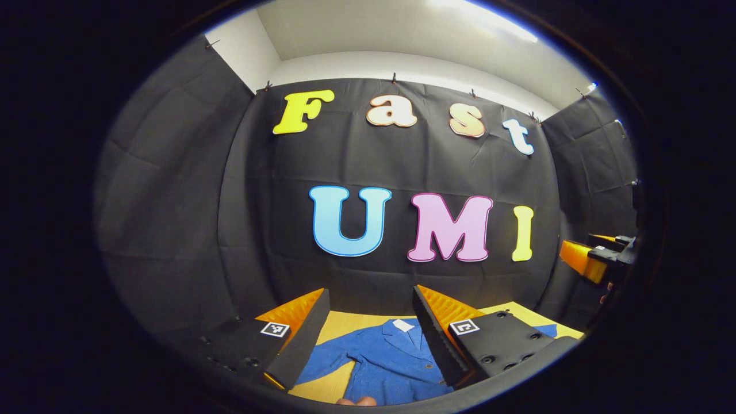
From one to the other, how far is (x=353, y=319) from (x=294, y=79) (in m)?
1.50

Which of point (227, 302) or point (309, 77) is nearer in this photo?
point (227, 302)

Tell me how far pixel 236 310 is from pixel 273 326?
89.7cm

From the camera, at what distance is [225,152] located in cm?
65.7

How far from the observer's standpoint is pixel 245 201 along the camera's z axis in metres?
0.68

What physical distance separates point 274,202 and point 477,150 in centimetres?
97.7

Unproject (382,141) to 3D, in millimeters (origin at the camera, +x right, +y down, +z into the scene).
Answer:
(67, -356, 764)

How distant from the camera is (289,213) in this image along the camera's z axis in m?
0.71

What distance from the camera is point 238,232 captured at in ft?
2.14

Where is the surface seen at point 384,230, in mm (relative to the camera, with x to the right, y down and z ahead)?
(69, 86, 729)

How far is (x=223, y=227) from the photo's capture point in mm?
631

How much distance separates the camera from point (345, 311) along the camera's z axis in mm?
692

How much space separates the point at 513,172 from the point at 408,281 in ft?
2.68

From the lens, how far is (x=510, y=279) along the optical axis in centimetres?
69.7

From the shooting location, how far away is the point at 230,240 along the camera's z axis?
25.01 inches

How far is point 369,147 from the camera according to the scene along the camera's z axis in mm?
761

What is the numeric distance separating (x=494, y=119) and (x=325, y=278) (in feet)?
4.25

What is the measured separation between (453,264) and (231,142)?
1254 mm

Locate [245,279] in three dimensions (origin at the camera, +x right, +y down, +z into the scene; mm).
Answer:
(-543, 342, 635)
